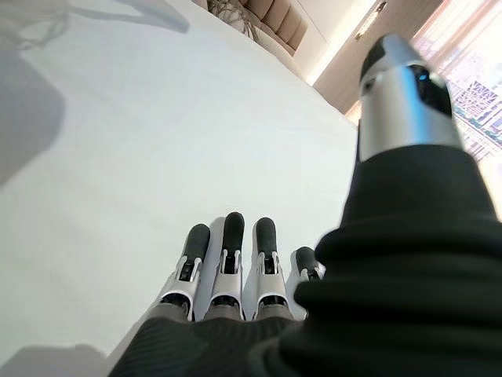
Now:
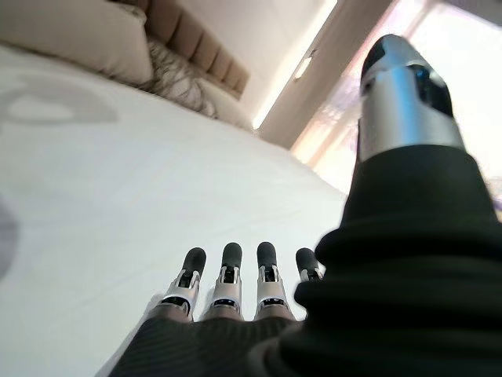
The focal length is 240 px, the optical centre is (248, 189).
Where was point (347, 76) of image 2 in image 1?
[419, 37]
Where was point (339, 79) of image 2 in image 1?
[409, 38]
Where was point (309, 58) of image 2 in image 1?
[376, 12]
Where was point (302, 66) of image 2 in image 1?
[367, 21]
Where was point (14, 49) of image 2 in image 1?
out of view
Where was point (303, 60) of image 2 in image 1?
[369, 14]
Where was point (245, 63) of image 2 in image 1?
[304, 13]
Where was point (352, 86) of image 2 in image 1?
[424, 47]
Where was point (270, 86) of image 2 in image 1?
[327, 44]
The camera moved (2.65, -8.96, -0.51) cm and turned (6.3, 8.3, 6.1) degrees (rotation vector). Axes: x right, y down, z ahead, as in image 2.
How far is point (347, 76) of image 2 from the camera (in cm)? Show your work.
Match in image 1: (419, 37)
Lens distortion: small
With the camera's turn undone = (419, 37) rotated by (-6.3, -8.3, -6.1) degrees = (350, 69)
Shift in y = 69 - 76 = -7 px, too small to triangulate
Depth ≈ 258.8 cm
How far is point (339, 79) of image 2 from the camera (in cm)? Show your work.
Match in image 1: (409, 38)
Lens distortion: small
With the camera's turn undone = (409, 38) rotated by (-6.3, -8.3, -6.1) degrees = (342, 70)
Shift in y = 70 - 79 = -9 px, too small to triangulate
Depth ≈ 260.9 cm
